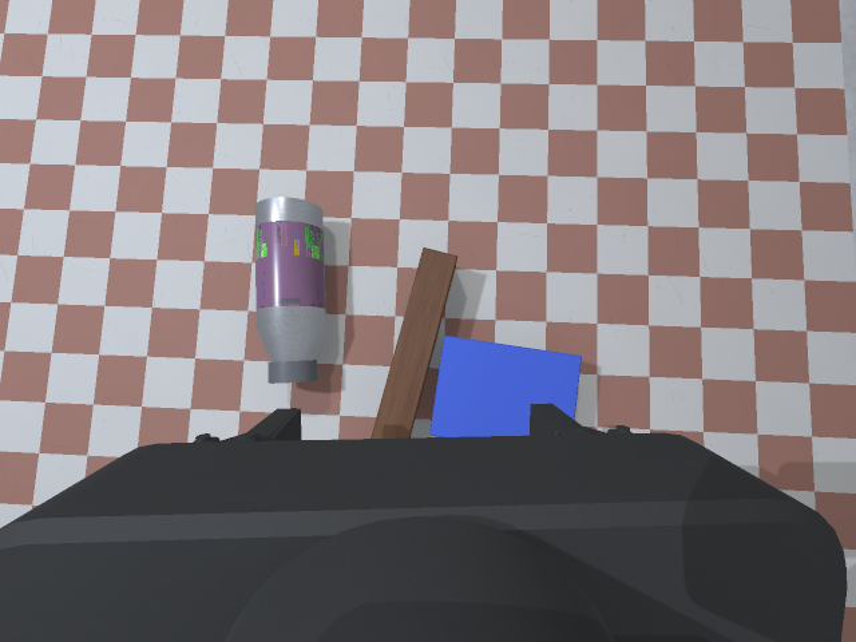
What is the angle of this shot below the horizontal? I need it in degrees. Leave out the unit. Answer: 85
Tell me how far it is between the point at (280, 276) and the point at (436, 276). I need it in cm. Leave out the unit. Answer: 9.5
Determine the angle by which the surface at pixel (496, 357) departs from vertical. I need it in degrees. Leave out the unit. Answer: 90
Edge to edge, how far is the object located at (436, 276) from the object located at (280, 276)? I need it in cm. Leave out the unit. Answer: 4.5
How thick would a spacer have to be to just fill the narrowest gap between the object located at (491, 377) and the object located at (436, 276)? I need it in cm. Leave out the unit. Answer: 0.4
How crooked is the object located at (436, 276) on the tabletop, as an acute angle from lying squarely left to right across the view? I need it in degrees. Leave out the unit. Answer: 75
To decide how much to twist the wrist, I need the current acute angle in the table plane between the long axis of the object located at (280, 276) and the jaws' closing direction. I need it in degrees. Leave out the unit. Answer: 88
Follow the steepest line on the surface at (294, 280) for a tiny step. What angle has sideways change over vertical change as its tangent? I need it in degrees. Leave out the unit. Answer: 63
